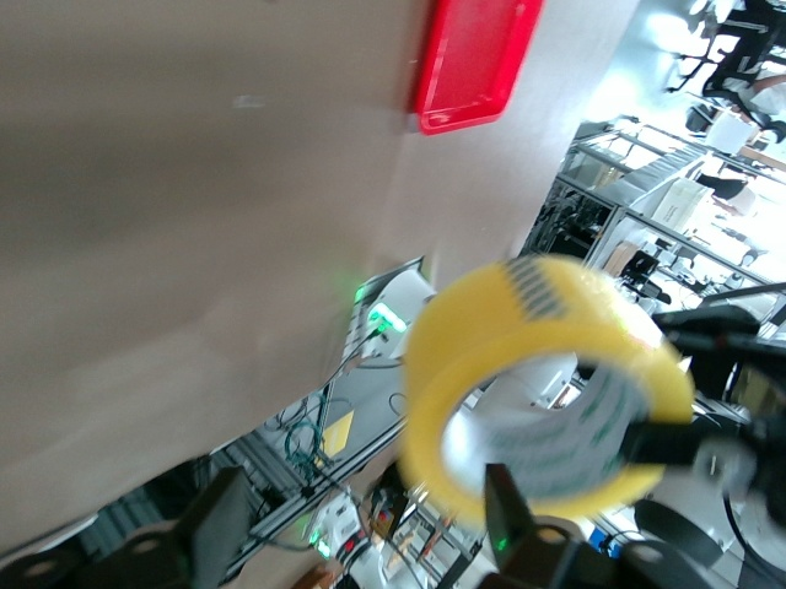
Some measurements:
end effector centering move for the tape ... 77 mm to the right, 49 mm up
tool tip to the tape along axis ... 97 mm
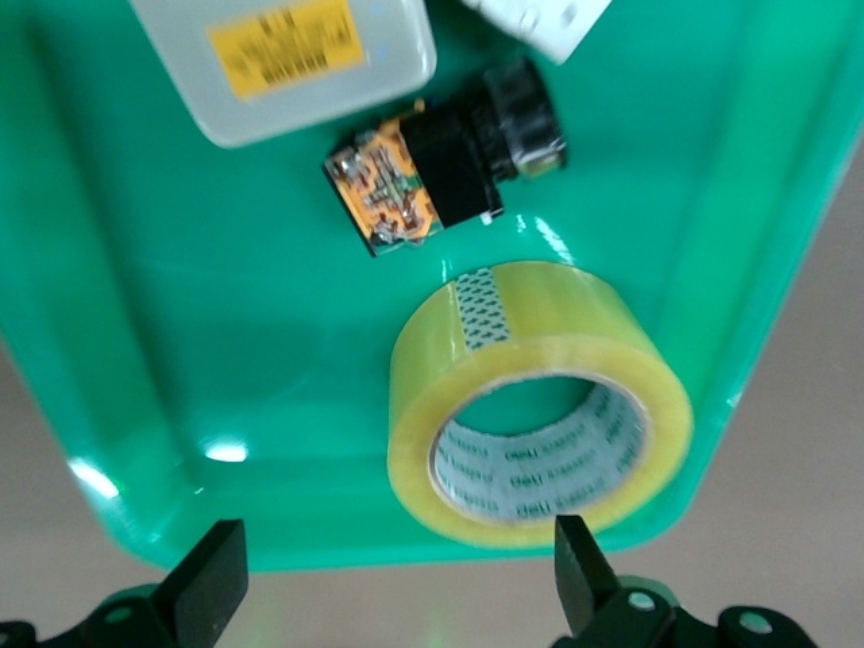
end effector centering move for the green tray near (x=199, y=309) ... 80 mm to the left, 67 mm up
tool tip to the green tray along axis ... 40 mm
